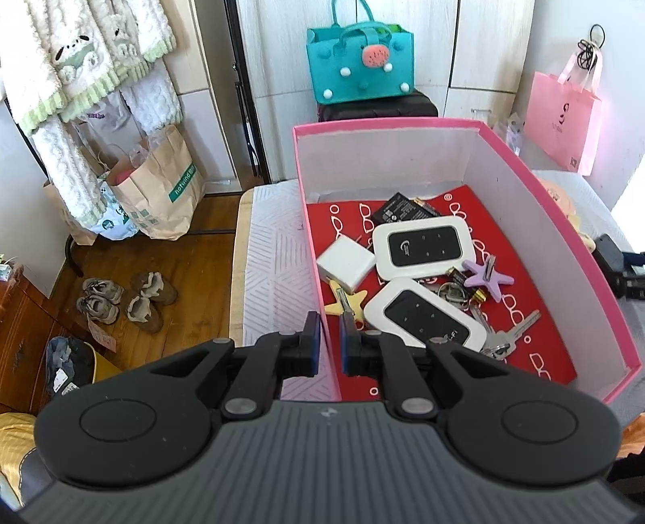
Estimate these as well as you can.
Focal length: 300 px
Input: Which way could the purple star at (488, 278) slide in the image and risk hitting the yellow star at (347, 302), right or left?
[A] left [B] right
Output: A
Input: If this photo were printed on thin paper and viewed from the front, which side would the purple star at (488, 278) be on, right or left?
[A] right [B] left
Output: A
